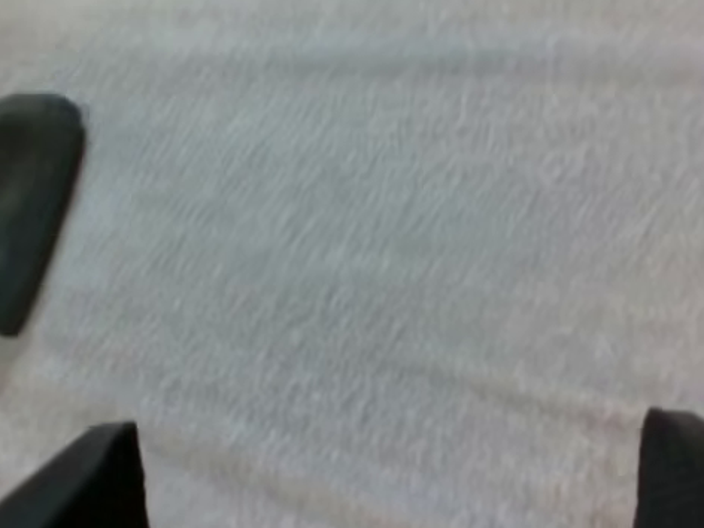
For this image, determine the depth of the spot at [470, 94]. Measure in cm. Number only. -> 43.2
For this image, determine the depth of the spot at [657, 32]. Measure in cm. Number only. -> 40.3
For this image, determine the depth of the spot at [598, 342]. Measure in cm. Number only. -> 37.4
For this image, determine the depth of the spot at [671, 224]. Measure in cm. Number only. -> 37.6
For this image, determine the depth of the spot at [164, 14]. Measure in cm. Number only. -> 54.0
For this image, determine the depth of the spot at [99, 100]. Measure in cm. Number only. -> 54.9
